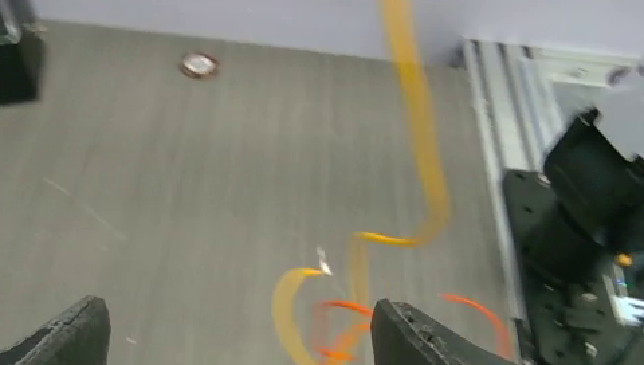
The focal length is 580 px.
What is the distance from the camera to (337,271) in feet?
1.553

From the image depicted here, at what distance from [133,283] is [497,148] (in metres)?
0.376

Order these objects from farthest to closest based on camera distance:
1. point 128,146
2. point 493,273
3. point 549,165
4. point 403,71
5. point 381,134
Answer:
point 403,71, point 381,134, point 128,146, point 493,273, point 549,165

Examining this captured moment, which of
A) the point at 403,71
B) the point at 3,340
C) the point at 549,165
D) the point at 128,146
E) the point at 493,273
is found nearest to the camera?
the point at 3,340

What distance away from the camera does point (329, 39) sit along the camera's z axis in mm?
714

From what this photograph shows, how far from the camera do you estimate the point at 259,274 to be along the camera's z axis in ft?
1.511

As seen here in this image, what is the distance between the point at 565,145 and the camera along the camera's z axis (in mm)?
438

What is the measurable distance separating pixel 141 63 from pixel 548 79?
0.446 meters

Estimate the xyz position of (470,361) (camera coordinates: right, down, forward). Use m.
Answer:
(0.025, 0.031, 0.101)

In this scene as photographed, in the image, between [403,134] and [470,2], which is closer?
[403,134]

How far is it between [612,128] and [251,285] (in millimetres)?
275

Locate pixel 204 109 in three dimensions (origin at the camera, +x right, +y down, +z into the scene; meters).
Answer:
(-0.118, -0.073, 0.580)

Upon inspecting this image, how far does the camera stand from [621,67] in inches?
28.08

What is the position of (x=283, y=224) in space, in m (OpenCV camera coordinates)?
(-0.034, 0.037, 0.498)

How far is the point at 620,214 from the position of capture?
1.344ft

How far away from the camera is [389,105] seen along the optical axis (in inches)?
24.52

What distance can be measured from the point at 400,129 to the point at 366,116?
0.036m

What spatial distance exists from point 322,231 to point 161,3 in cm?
35.9

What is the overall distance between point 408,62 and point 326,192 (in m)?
0.224

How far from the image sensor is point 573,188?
1.402 ft

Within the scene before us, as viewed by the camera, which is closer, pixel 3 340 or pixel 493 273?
pixel 3 340

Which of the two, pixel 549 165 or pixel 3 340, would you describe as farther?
pixel 549 165

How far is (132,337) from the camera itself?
407mm
